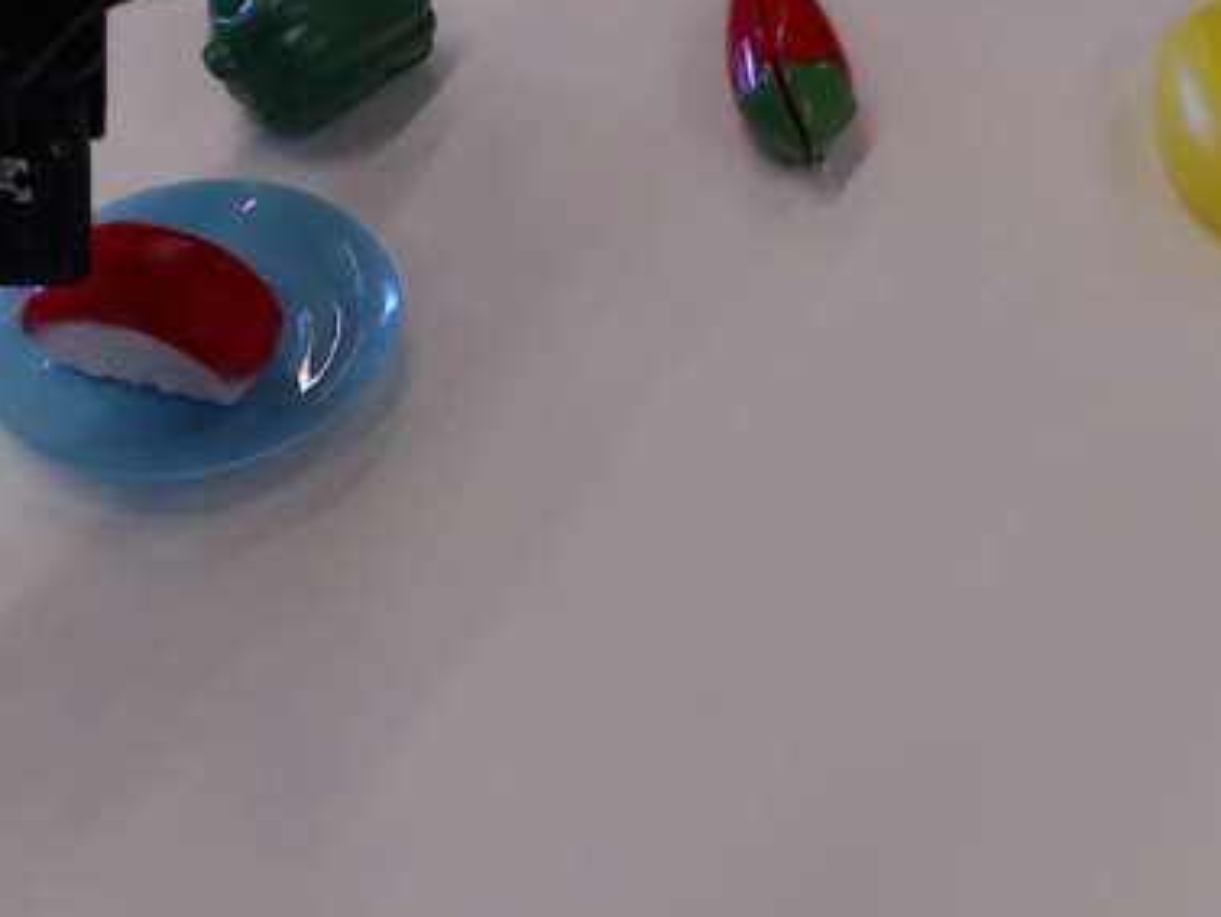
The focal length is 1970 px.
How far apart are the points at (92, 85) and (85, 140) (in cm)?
7.8
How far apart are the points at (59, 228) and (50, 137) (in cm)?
3.2
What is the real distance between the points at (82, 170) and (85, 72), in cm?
7.5
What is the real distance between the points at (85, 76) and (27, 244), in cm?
6.2
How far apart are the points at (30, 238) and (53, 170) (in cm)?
2.8
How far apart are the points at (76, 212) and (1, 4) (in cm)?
4.4
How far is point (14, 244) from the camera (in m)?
0.412
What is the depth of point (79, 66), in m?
0.456
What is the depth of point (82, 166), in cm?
39.1
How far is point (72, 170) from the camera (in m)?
0.390
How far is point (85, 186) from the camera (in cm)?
39.5
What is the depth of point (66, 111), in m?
0.383
